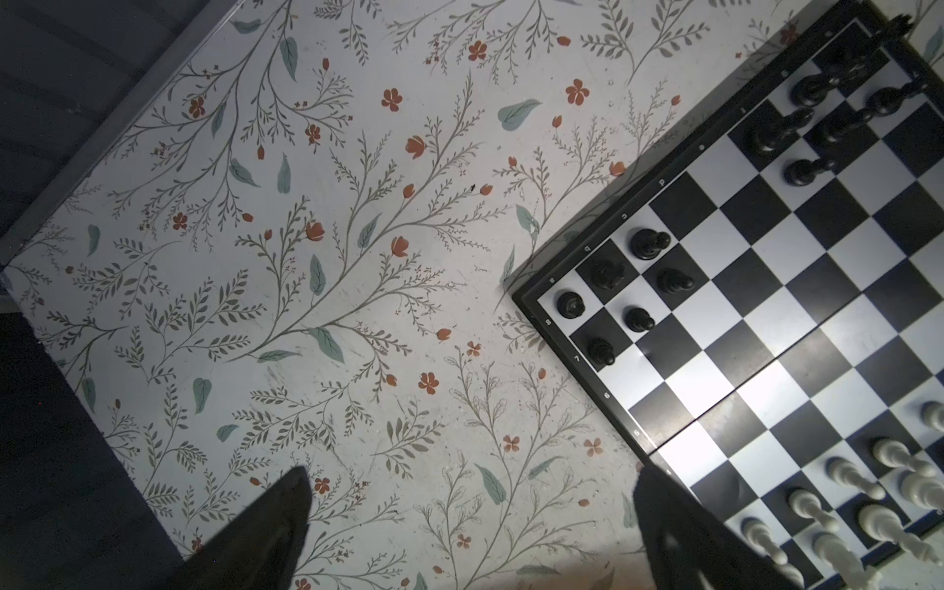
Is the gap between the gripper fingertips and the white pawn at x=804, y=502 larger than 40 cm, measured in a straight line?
No
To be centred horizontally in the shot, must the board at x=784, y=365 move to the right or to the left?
left
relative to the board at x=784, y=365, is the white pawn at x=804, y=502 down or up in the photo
down
